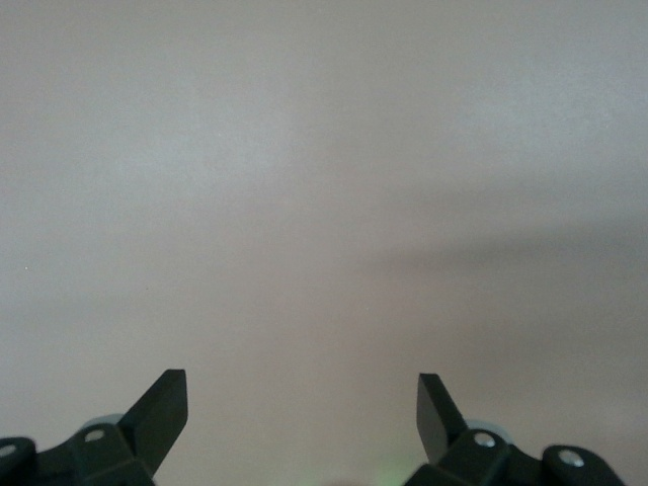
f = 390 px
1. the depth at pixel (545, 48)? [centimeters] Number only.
54.2
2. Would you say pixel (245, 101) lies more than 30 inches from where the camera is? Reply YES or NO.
NO
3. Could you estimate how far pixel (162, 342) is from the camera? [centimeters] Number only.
63.8
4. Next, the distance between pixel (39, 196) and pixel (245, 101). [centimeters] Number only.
35.2
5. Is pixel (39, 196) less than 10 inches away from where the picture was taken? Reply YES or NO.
NO
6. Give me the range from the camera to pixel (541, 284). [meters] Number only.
0.604
